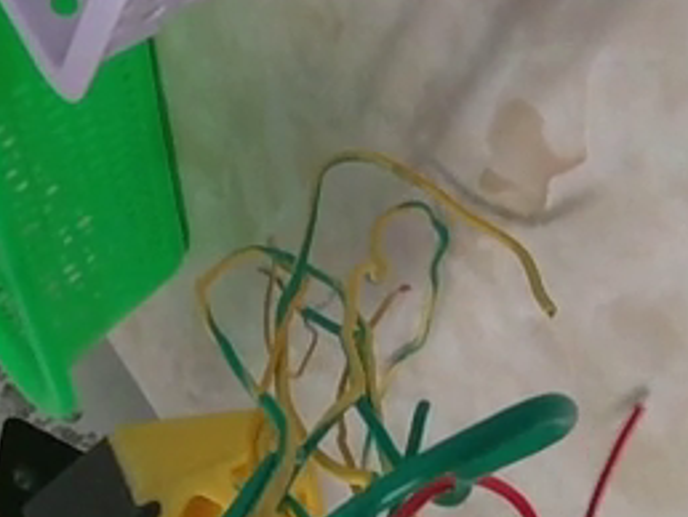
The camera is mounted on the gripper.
- distance to the spot at column 100, row 86 minus distance to the spot at column 60, row 499: 16.0 cm
- true distance the spot at column 257, row 126 to the spot at column 476, row 358: 12.3 cm
- farther from viewpoint the spot at column 118, row 281 vs the spot at column 537, row 94: the spot at column 118, row 281
- the spot at column 476, row 358 distance from viewpoint: 35.0 cm
- closest to lens, the spot at column 257, row 126 or the spot at column 569, row 17: the spot at column 569, row 17
